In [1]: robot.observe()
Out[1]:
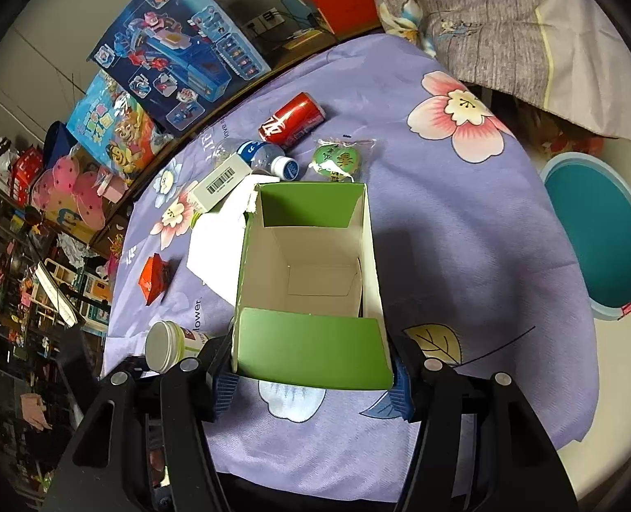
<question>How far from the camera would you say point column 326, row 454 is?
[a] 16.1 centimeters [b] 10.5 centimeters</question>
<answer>[a]</answer>
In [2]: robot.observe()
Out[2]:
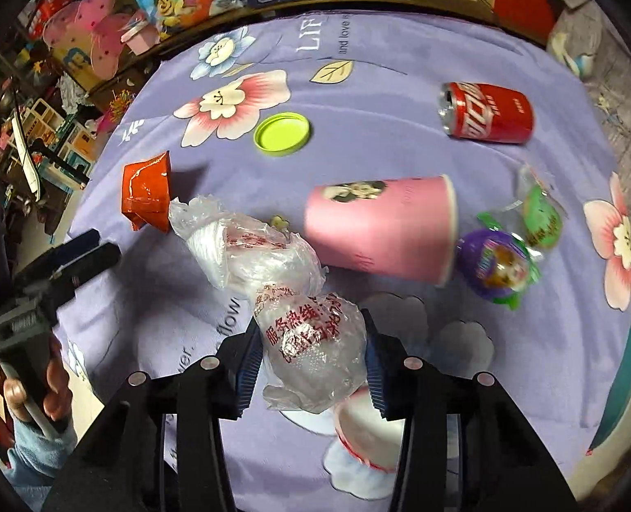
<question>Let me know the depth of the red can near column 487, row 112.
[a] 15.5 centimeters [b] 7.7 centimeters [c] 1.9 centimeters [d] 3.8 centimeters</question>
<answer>[a]</answer>
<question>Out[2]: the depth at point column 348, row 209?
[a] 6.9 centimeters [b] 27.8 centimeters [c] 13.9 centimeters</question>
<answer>[c]</answer>
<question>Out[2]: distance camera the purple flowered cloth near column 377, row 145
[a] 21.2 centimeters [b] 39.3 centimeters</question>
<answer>[a]</answer>
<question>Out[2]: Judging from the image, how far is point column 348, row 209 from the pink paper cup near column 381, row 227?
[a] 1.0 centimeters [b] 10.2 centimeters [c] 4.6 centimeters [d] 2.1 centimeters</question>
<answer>[d]</answer>
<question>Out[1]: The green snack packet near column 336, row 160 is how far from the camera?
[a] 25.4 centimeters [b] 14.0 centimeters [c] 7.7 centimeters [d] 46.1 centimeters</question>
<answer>[a]</answer>
